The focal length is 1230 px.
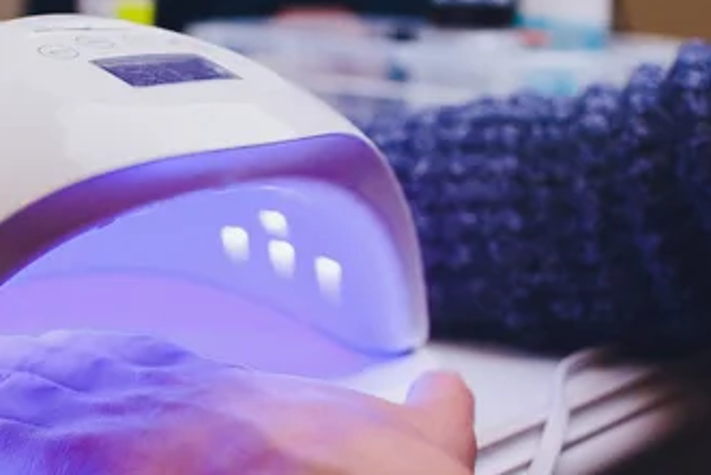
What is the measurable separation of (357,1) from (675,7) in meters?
0.34

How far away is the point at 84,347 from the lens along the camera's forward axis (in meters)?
0.38

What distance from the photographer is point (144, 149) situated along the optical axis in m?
0.32

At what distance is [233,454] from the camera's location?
1.04 feet

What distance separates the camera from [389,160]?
1.66ft

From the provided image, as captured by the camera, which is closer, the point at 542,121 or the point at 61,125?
the point at 61,125

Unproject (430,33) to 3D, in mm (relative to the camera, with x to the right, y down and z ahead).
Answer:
(56, -153, 929)

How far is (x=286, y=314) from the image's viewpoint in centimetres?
47

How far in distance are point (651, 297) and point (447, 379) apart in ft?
0.34

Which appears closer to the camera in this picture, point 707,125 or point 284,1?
point 707,125

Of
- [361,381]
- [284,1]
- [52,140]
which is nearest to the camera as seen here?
[52,140]

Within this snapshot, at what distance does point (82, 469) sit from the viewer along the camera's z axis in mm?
323

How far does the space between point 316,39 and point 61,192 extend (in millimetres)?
618

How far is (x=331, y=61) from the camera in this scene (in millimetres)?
869

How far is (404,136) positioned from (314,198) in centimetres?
12

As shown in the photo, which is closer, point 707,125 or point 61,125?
point 61,125

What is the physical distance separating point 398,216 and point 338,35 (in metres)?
0.54

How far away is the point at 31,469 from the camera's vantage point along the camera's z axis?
1.08 feet

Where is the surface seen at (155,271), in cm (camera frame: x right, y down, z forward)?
(-8, 1, 47)

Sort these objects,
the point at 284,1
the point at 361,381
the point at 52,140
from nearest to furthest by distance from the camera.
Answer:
the point at 52,140, the point at 361,381, the point at 284,1

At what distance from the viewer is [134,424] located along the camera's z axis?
334 mm

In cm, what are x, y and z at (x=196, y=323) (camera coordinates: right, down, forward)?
(-6, 3, 46)

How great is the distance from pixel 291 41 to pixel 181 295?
1.53 ft
